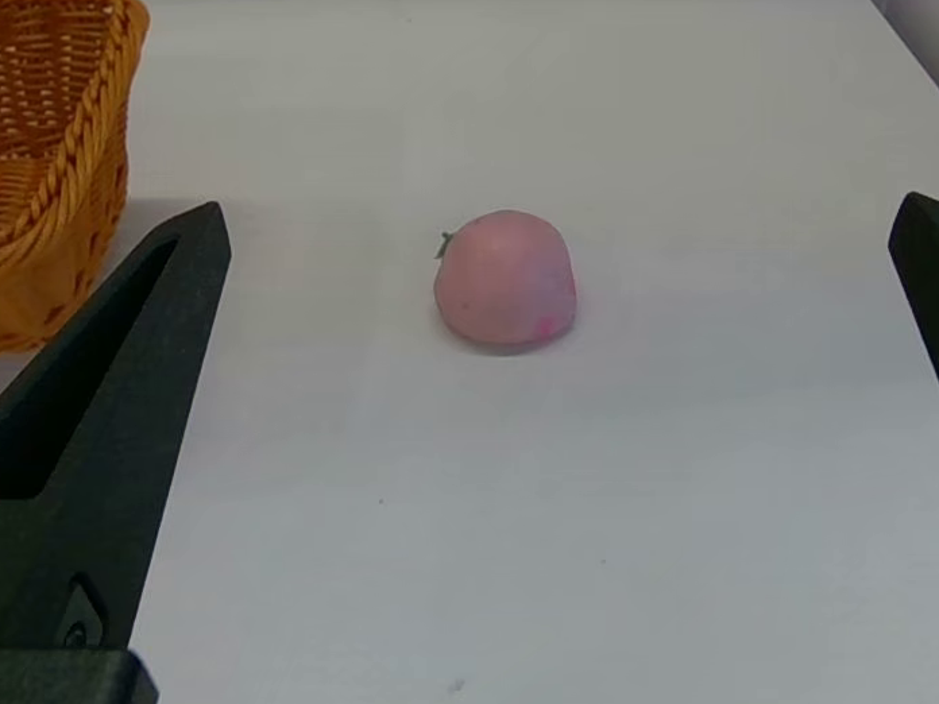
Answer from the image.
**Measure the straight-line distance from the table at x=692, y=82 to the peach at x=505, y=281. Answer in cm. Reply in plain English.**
The real-world distance between the table at x=692, y=82 and the peach at x=505, y=281 is approximately 26.9 centimetres.

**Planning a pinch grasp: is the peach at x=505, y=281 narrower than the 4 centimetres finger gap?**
No.

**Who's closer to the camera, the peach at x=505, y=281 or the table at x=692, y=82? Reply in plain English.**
Comparing how far the peach at x=505, y=281 and the table at x=692, y=82 are from the camera, the nearer is the peach.

